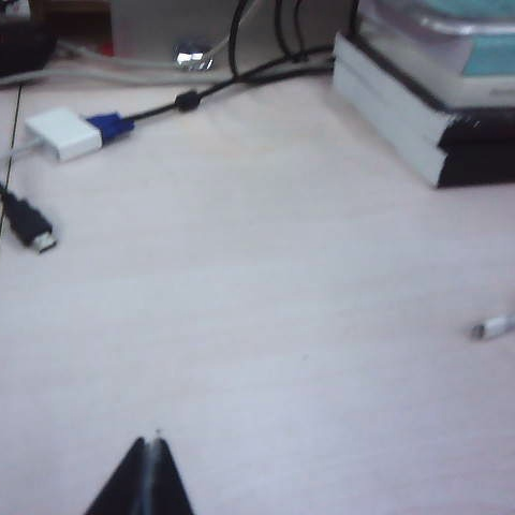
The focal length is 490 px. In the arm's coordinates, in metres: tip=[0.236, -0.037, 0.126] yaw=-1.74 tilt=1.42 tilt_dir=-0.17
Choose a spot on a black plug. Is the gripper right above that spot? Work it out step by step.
Black plug: at (30, 225)
Spot straight below the gripper: below the picture
Gap right in the picture ≈ -0.100 m
Gap up in the picture ≈ 0.207 m
Picture right, in the arm's axes = (cos(yaw), sin(yaw)) = (cos(-1.74), sin(-1.74)) = (-0.168, -0.986)
Picture up, in the arm's axes = (-sin(yaw), cos(yaw)) = (0.986, -0.168)
Move = gap right * picture right + gap up * picture up = -0.100 * (-0.168, -0.986) + 0.207 * (0.986, -0.168) = (0.221, 0.064) m
New position = tip + move = (0.236, -0.037) + (0.221, 0.064) = (0.457, 0.027) m
Length of the move = sqrt(0.221^2 + 0.064^2) = 0.230 m
Lined up (within 0.02 m)? 0.230 >= 0.02, so no
